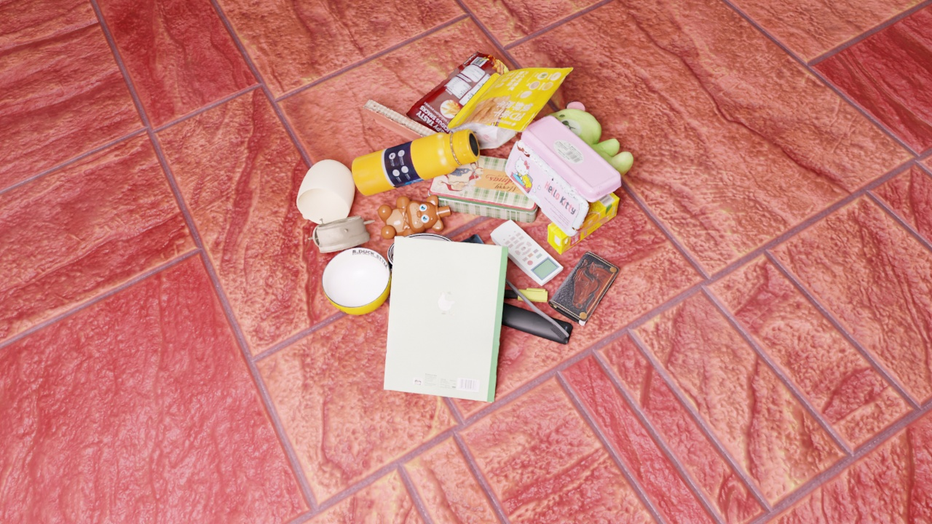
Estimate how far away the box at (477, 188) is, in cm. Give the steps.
Edge pixels: (429, 189), (537, 205)
True size across the line of sight ≈ 20.4 cm
Apparent size = sqrt((537 - 429)^2 + (205 - 189)^2) = 109 px
Focal length ≈ 670 px
Depth = focal length * true size / apparent size = 670 * 20.4 / 109 = 125.4 cm
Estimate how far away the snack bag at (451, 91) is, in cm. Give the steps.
Edge pixels: (423, 124), (493, 55)
True size across the line of sight ≈ 19.9 cm
Apparent size = sqrt((493 - 423)^2 + (124 - 55)^2) = 98 px
Depth = focal length * true size / apparent size = 670 * 19.9 / 98 = 136.1 cm
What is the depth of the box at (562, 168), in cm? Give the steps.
Edge pixels: (522, 131), (597, 200)
True size across the line of sight ≈ 17.5 cm
Apparent size = sqrt((597 - 522)^2 + (200 - 131)^2) = 102 px
Depth = focal length * true size / apparent size = 670 * 17.5 / 102 = 115.0 cm
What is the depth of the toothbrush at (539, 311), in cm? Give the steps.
Edge pixels: (506, 281), (568, 337)
True size across the line of sight ≈ 14.1 cm
Apparent size = sqrt((568 - 506)^2 + (337 - 281)^2) = 84 px
Depth = focal length * true size / apparent size = 670 * 14.1 / 84 = 112.5 cm
